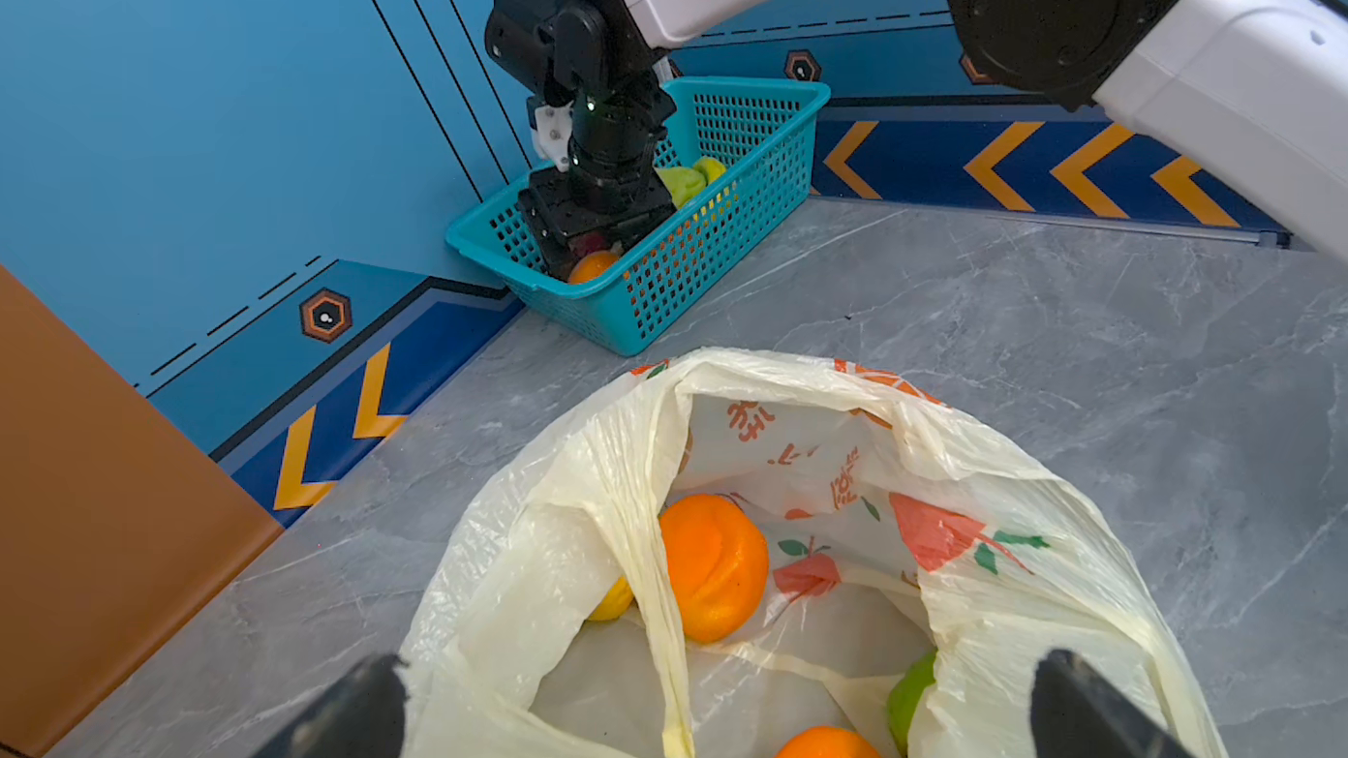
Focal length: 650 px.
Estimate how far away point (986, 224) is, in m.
0.598
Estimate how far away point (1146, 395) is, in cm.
42.1
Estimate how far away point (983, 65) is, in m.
0.248
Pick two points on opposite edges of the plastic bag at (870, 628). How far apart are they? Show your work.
Actual size ≈ 26.2 cm
Edges: (411, 630), (1167, 627)
Apparent size = √((1167 - 411)² + (630 - 627)²) = 756 px
